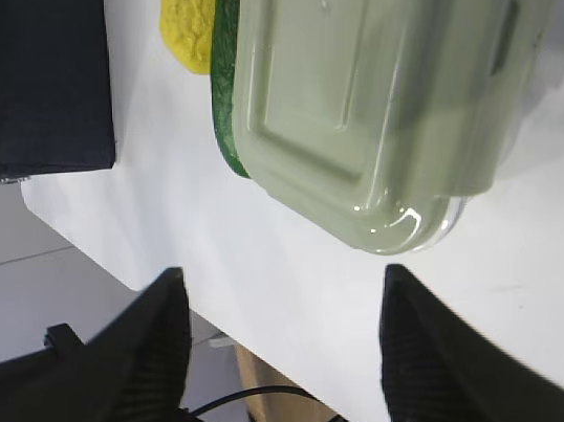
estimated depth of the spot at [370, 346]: 25.2 cm
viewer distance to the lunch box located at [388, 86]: 13.7 cm
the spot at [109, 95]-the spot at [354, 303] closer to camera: the spot at [354, 303]
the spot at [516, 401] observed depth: 6.9 cm
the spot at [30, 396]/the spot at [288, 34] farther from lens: the spot at [288, 34]
